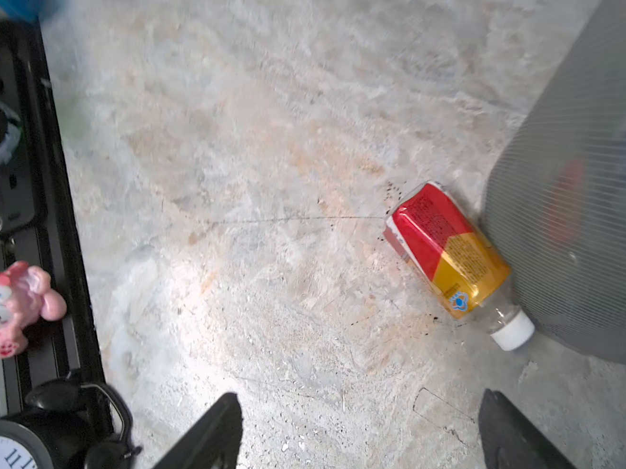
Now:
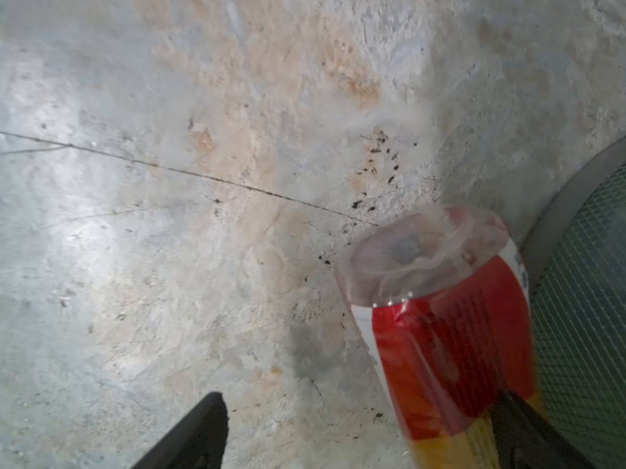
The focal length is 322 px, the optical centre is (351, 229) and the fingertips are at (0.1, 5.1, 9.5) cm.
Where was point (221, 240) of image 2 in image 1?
[336, 240]
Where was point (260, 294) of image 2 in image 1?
[356, 260]
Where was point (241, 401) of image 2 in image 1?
[359, 316]
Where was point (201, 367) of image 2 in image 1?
[338, 300]
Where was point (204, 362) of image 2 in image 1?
[339, 297]
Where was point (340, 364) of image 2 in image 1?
[403, 289]
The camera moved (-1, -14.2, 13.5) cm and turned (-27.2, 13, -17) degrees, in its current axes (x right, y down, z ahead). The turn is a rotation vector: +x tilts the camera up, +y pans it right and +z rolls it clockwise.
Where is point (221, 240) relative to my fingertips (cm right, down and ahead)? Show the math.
In image 1: (336, 240)
Lens distortion: small
Corrected for the turn = (336, 240) rotated by (27.2, -13, 17) degrees = (277, 58)
Parallax in y = 58 - 240 = -182 px
Pixels from centre = 58 - 229 = -171 px
Depth = (focal length * move down - pixels from centre * move ahead) / parallax = (322 * (-14.2) - (-171) * 13.5) / (-182) = (-4572.4 - (-2308.5)) / (-182) = -2263.9 / (-182) = 12.4 cm
Right of the camera = (x - centre x) * depth / focal length = (221 - 351) * 12.4 / 322 = -5.0 cm
Down from the camera = (y - centre y) * depth / focal length = (240 - 229) * 12.4 / 322 = 0.4 cm
Offset = (right, down, depth) - fingertips = (-5.0, 0.4, 12.4) - (0.1, 5.1, 9.5) = (-5.1, -4.7, 2.9) cm
Between the fingers? no
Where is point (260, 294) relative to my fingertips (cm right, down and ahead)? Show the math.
In image 1: (356, 260)
Lens distortion: small
Corrected for the turn = (356, 260) rotated by (27.2, -13, 17) degrees = (294, 90)
Parallax in y = 90 - 294 = -204 px
Pixels from centre = 90 - 229 = -139 px
Depth = (focal length * move down - pixels from centre * move ahead) / parallax = (322 * (-14.2) - (-139) * 13.5) / (-204) = (-4572.4 - (-1876.5)) / (-204) = -2695.9 / (-204) = 13.2 cm
Right of the camera ≈ -3.8 cm
Down from the camera ≈ 2.5 cm
Offset = (right, down, depth) - fingertips = (-3.8, 2.5, 13.2) - (0.1, 5.1, 9.5) = (-3.9, -2.6, 3.7) cm
Between the fingers? no
